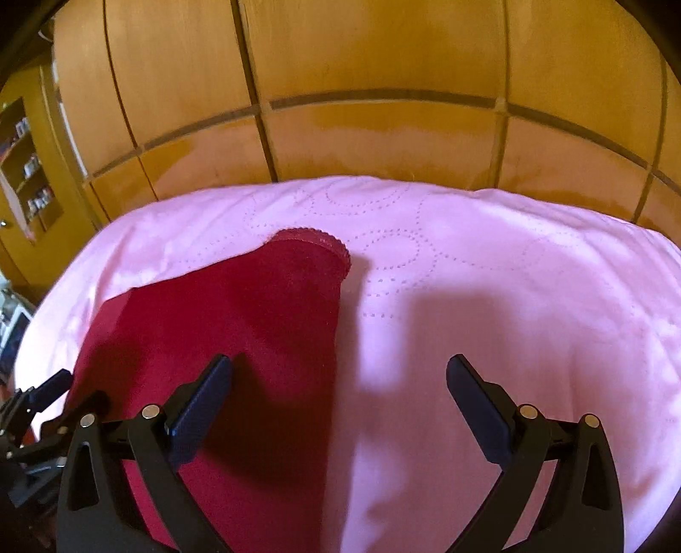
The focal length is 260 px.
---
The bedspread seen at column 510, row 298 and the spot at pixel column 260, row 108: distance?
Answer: 44.7 centimetres
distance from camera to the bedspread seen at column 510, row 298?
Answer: 20.0 centimetres
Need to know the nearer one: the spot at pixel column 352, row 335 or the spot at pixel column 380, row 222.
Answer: the spot at pixel column 352, row 335
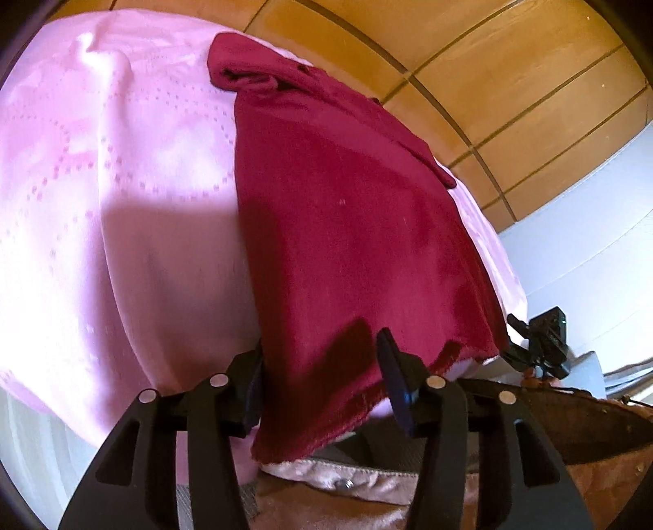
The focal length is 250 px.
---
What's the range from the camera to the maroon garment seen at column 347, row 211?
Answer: 16.0 centimetres
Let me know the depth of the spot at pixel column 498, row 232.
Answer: 122.3 centimetres
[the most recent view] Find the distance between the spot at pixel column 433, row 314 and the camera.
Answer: 17.7 centimetres
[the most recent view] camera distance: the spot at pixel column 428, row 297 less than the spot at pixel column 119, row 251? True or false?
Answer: false
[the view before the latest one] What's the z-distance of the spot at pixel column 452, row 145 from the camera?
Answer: 33.8 centimetres
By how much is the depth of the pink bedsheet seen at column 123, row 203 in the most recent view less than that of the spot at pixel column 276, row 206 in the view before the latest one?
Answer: 26.9 centimetres
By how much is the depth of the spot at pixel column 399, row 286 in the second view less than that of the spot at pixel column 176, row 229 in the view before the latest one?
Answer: 20.9 centimetres
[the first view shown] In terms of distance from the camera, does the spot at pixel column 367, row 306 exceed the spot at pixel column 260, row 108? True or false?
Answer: false
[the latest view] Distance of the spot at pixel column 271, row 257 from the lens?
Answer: 11.3 centimetres
